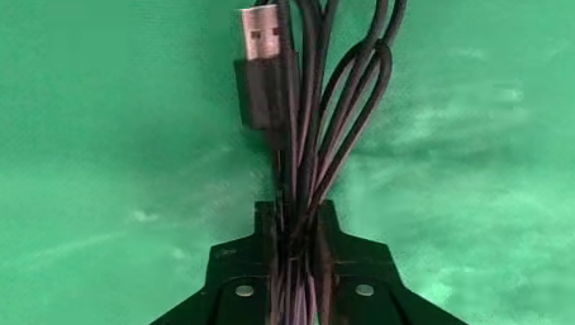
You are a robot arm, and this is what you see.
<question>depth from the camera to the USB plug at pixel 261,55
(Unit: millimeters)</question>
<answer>Somewhere near 142 mm.</answer>
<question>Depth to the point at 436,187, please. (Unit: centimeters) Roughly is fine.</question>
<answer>It's 17 cm away.</answer>
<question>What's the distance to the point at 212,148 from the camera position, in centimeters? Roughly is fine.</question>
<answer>16 cm, roughly.</answer>
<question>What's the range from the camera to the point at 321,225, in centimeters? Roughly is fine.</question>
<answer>14 cm.</answer>
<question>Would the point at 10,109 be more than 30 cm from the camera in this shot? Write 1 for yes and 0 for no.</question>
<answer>0</answer>
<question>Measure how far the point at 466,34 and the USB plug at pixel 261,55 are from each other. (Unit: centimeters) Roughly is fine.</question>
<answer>Just about 6 cm.</answer>
